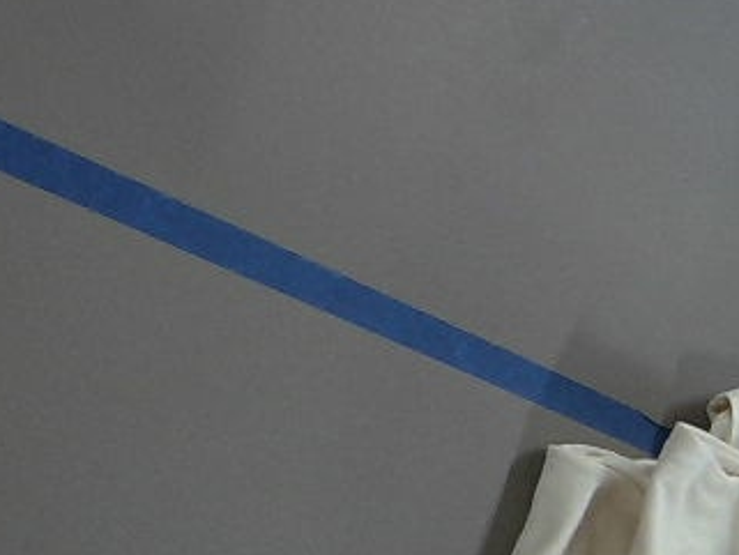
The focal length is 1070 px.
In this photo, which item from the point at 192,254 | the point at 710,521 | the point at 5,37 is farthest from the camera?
the point at 710,521

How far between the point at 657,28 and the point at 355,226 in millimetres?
112

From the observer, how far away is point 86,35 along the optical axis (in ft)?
0.77

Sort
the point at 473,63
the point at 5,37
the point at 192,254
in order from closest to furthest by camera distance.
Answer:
the point at 5,37
the point at 192,254
the point at 473,63

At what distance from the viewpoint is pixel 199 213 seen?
0.812ft

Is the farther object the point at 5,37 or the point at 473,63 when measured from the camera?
the point at 473,63

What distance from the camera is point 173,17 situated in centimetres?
24.2

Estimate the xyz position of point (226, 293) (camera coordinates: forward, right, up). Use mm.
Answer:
(251, -33, -3)

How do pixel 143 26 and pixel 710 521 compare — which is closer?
pixel 143 26

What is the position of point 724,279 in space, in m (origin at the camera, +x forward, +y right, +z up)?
(0.319, 0.107, -0.001)

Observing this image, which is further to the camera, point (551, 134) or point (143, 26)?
point (551, 134)

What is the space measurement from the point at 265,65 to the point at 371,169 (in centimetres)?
3.7

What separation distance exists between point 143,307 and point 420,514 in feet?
0.29

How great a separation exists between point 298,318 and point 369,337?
0.02 m

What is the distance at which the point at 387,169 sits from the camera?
10.52 inches

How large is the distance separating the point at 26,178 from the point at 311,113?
0.07 m

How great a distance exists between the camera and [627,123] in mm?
299

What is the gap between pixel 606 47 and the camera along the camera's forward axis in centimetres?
29.4

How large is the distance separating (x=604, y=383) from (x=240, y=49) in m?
0.14

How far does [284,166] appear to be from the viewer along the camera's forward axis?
256 mm

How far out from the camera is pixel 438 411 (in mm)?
278

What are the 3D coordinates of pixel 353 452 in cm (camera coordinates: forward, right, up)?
(26.8, -0.4, -4.2)

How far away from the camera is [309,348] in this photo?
0.856 ft
